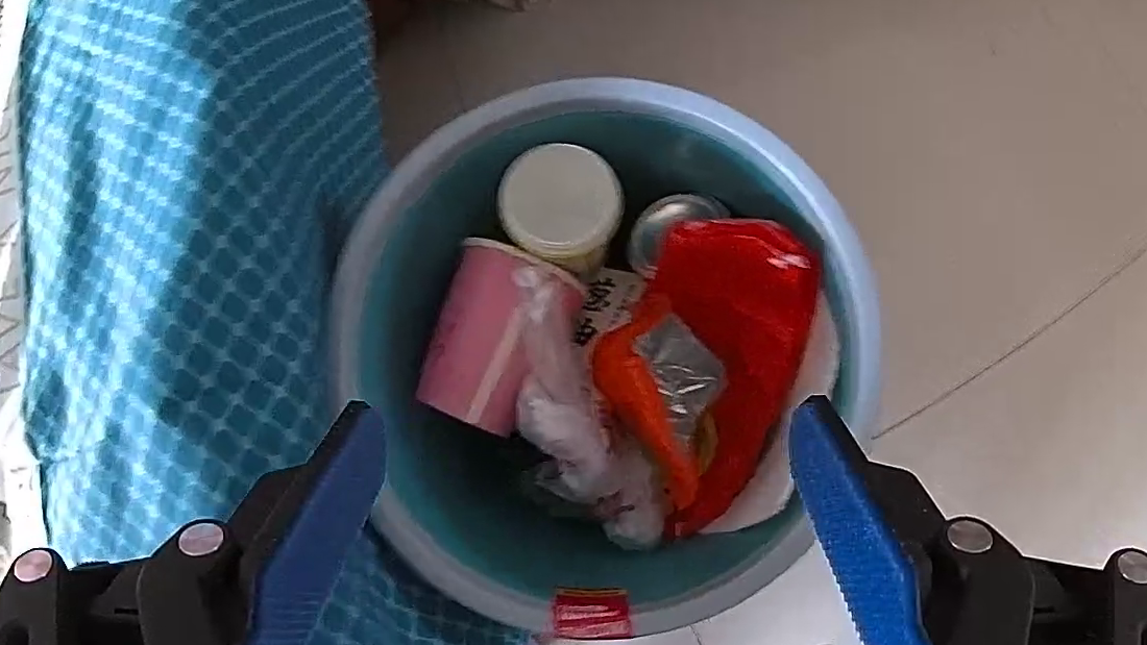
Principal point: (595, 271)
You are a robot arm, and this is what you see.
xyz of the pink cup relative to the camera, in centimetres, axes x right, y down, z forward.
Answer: (-5.1, 4.5, 29.8)
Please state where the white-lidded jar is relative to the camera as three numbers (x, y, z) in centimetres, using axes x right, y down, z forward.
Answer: (-1.2, -2.0, 29.0)
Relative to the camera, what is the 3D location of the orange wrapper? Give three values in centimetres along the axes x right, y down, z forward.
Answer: (3.2, 5.8, 27.4)
